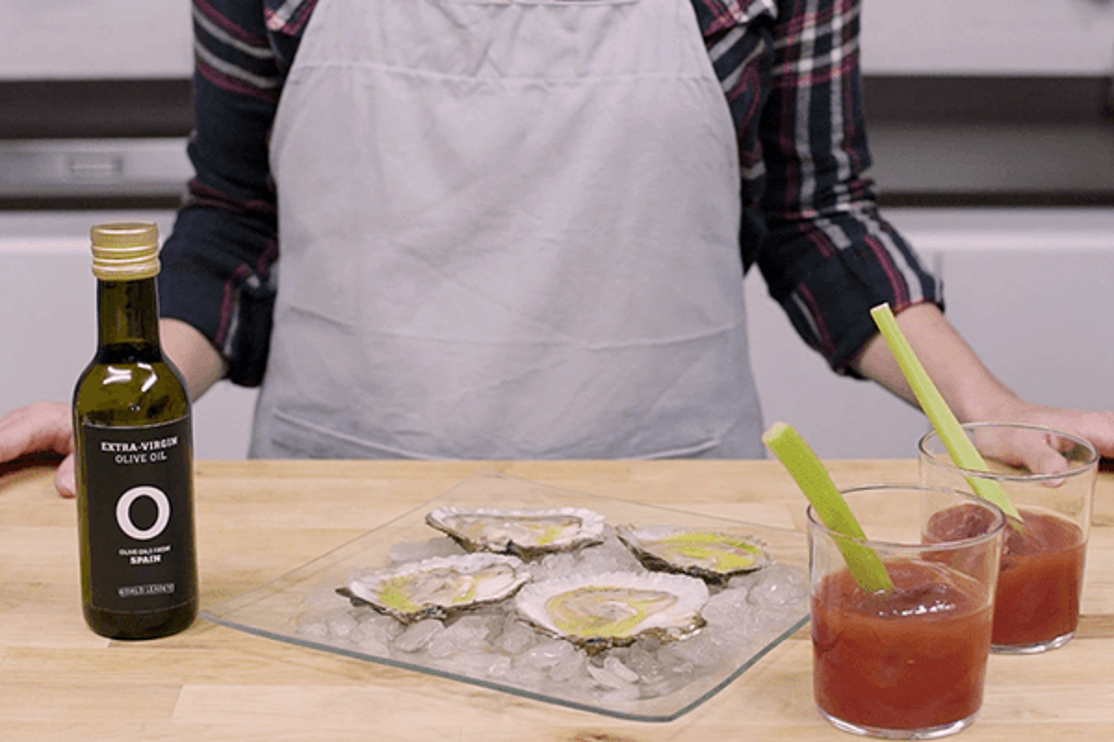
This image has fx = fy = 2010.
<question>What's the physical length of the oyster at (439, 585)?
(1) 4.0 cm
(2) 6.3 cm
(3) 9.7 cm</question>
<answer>3</answer>
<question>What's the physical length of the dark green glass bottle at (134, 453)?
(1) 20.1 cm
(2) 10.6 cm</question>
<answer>1</answer>
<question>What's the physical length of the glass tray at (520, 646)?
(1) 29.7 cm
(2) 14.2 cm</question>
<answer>1</answer>
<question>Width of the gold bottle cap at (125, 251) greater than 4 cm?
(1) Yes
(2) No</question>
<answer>2</answer>
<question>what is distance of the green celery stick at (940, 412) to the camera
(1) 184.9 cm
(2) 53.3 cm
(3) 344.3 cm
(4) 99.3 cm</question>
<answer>4</answer>
